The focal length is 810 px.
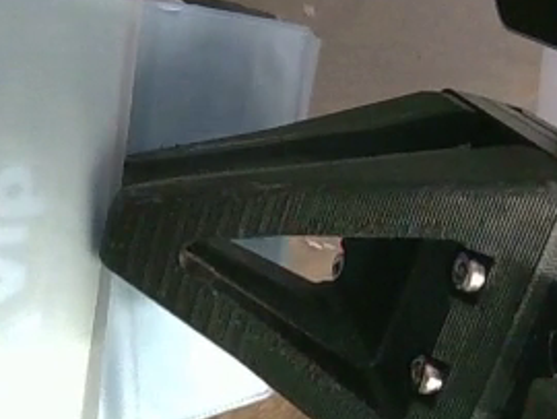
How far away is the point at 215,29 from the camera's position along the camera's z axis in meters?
0.187

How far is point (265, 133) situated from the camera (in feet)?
0.561

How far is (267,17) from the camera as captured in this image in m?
0.223

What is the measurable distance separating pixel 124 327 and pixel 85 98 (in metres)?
0.050

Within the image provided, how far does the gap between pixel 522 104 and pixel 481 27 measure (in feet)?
0.524

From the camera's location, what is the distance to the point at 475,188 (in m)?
0.138

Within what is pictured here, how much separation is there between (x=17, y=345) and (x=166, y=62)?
6.7cm

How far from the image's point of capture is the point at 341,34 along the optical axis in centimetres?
28.0

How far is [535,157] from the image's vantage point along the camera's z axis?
5.79 inches

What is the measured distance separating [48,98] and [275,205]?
0.044 metres

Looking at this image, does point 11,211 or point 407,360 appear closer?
point 11,211

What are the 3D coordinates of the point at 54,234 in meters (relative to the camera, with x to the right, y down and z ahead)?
(-0.040, 0.004, 0.143)

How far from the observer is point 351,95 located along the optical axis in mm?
297

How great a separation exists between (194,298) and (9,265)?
3.5 cm

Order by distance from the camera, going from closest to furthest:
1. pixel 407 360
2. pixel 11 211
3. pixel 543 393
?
pixel 543 393 → pixel 11 211 → pixel 407 360

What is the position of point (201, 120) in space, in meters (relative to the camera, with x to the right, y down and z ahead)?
(-0.018, -0.021, 0.187)

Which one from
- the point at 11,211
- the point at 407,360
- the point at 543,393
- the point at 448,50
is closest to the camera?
the point at 543,393

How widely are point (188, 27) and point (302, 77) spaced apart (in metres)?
0.057

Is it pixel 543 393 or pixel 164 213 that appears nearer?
pixel 543 393

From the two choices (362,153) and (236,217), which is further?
(362,153)

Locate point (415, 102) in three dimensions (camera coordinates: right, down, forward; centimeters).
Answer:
(3.0, -2.4, 18.2)

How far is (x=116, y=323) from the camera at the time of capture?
6.51 inches

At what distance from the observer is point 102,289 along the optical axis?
0.517 ft
